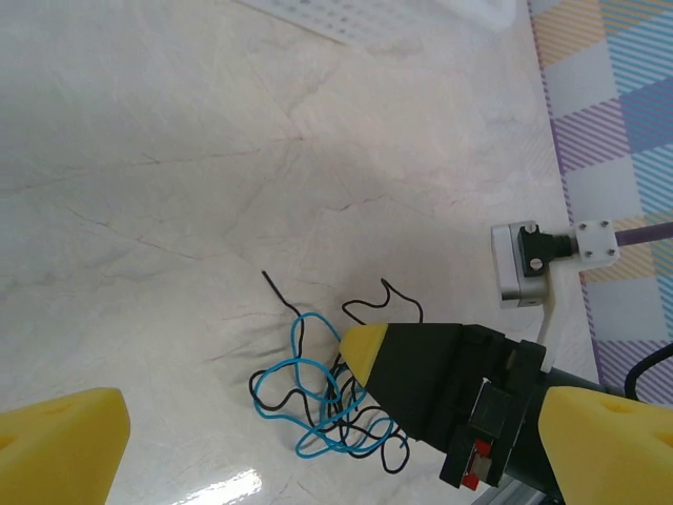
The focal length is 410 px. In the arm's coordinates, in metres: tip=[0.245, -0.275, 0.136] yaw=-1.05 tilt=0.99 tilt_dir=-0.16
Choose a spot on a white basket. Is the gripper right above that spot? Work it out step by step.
White basket: pixel (351, 21)
Where the gripper would land: (141, 387)
Error right in the picture ≈ 0.086 m
Error up in the picture ≈ 0.214 m
Picture right, in the arm's axes = (cos(yaw), sin(yaw)) = (cos(-1.05), sin(-1.05)) = (0.498, -0.867)
Picture up, in the arm's axes = (-sin(yaw), cos(yaw)) = (0.867, 0.498)
Move = error right · picture right + error up · picture up = 0.086 · (0.498, -0.867) + 0.214 · (0.867, 0.498) = (0.228, 0.032) m
New position = tip + move = (0.245, -0.275) + (0.228, 0.032) = (0.473, -0.243) m
Distance to move = √(0.228² + 0.032²) = 0.230 m
Lined up (within 0.02 m)? 0.230 ≥ 0.02, so no
